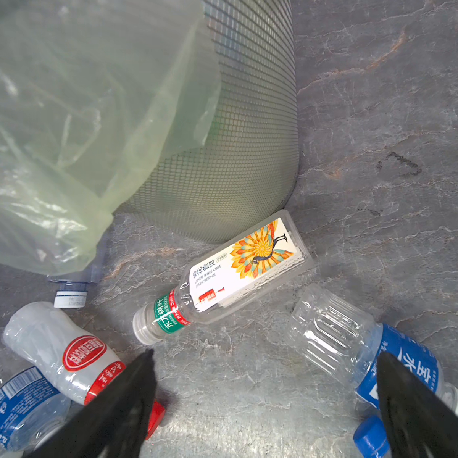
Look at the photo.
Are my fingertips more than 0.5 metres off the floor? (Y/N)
N
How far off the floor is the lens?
about 0.31 metres
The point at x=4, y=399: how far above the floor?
about 0.06 metres
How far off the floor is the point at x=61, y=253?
about 0.23 metres
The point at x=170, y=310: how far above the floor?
about 0.05 metres
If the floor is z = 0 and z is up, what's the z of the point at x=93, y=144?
about 0.25 metres
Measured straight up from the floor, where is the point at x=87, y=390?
about 0.05 metres
